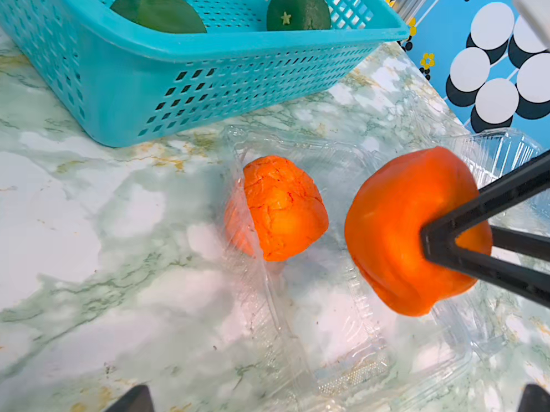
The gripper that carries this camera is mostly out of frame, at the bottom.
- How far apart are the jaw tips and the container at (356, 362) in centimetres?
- 16.6 centimetres.
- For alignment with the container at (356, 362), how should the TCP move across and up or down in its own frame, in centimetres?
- 1.9 centimetres to the right, then 12.0 centimetres down.
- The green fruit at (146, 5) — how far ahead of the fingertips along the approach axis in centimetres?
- 19.9 centimetres.
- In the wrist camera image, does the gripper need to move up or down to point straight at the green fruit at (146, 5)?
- Up.
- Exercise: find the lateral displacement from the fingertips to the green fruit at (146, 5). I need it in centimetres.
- 11.6 centimetres to the left.
